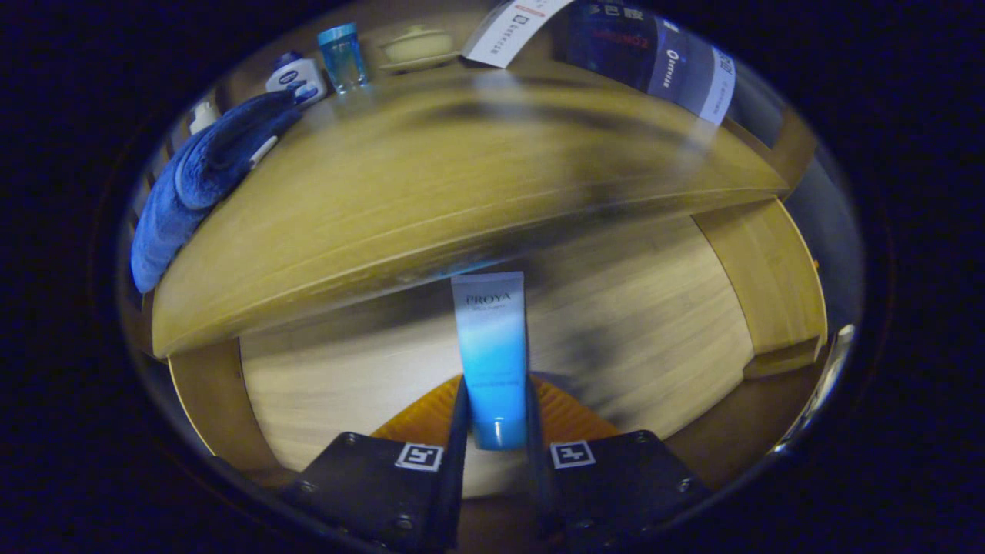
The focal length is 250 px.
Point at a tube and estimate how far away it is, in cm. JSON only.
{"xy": [491, 354], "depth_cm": 13.1}
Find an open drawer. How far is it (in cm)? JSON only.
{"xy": [631, 338], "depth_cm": 15.0}
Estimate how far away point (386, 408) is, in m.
0.137
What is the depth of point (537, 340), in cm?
15.1
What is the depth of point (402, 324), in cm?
15.7
